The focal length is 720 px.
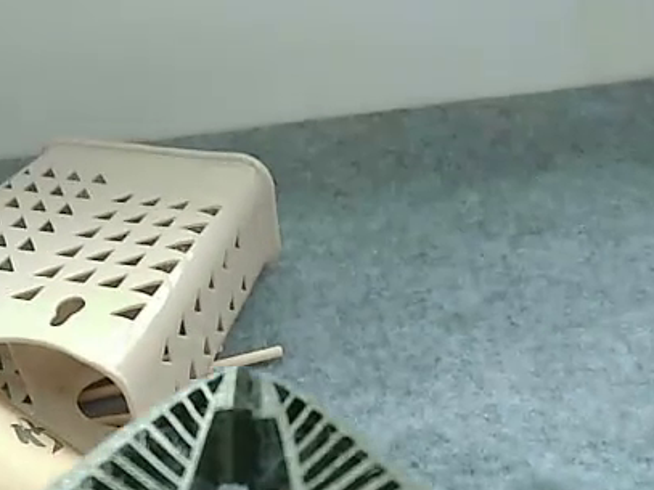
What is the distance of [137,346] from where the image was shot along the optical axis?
273 millimetres

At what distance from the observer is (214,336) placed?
0.343 m

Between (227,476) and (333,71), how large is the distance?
0.438 m

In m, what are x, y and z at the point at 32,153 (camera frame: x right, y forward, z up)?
(-0.225, 0.547, 0.070)

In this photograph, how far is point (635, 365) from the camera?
1.124 feet

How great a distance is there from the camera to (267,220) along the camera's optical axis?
1.280ft

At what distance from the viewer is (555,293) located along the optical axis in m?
0.382

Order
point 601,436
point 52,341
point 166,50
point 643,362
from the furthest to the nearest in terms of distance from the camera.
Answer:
point 166,50
point 643,362
point 601,436
point 52,341

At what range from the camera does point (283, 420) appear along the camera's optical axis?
0.109 metres

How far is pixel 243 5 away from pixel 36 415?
29.5cm

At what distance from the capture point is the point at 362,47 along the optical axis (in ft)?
1.677

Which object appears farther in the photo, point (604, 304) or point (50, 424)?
point (604, 304)

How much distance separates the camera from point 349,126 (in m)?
0.529

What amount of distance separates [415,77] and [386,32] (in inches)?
1.62

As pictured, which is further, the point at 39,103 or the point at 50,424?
the point at 39,103

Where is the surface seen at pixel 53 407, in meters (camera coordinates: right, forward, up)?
(-0.131, 0.342, -0.078)

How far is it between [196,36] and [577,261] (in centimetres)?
28.9

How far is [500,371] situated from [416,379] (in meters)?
0.039

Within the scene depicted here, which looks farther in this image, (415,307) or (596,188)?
(596,188)

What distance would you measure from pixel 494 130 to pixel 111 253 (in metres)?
0.295

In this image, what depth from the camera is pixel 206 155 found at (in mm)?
395

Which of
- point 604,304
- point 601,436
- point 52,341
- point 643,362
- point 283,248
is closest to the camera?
point 52,341

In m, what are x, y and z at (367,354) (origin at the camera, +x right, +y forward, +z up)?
(0.020, 0.361, -0.054)
